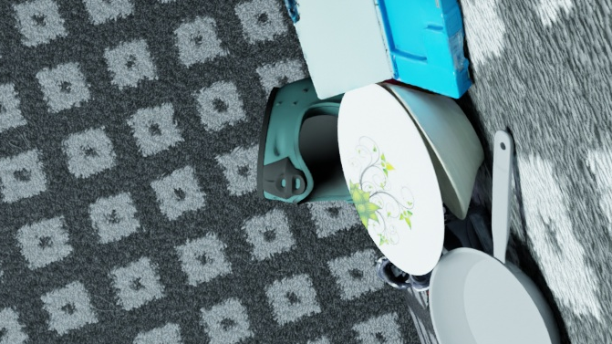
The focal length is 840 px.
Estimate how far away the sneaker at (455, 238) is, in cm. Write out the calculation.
Opposite edges: (378, 275), (489, 211)
Real span across the line of sight ≈ 16.6 cm
Span in the image = √((489 - 378)² + (275 - 211)²) = 128 px
Depth = focal length · real span / span in the image = 840 · 16.6 / 128 = 108.9 cm
